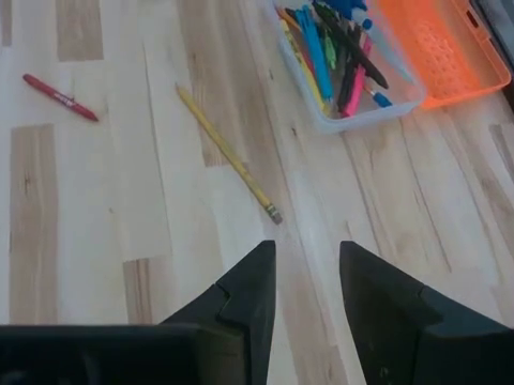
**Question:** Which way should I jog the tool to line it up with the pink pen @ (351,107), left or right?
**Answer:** Right

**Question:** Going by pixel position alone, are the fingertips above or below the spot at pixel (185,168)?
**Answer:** Below

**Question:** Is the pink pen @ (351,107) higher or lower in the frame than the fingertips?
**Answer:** Higher

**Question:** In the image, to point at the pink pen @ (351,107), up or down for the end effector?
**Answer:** Up

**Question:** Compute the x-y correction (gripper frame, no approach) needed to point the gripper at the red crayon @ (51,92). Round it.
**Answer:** Left by 24 cm, up by 3 cm

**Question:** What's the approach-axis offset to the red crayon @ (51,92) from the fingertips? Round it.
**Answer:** 27 cm

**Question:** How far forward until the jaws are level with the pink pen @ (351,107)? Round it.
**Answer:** 30 cm

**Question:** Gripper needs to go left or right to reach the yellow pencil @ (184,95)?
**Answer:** Left

